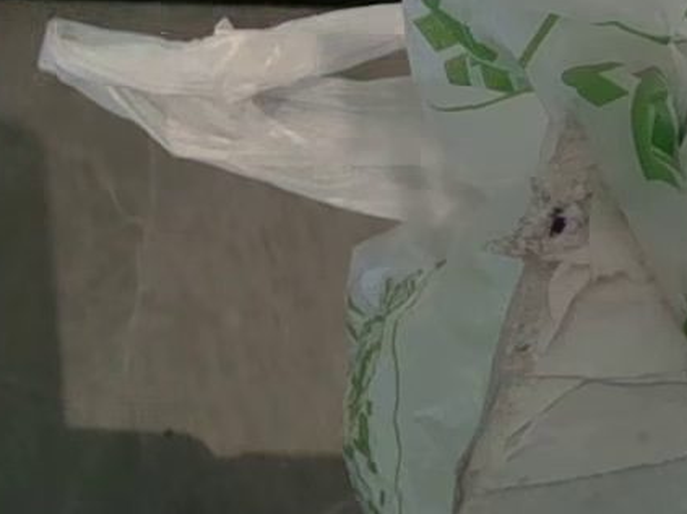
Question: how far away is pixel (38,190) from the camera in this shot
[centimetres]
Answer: Roughly 79.6 cm from the viewpoint.

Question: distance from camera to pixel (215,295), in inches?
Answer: 29.4 in from the camera.

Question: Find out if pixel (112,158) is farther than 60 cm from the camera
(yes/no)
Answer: yes

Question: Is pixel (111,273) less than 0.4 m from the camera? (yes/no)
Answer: no

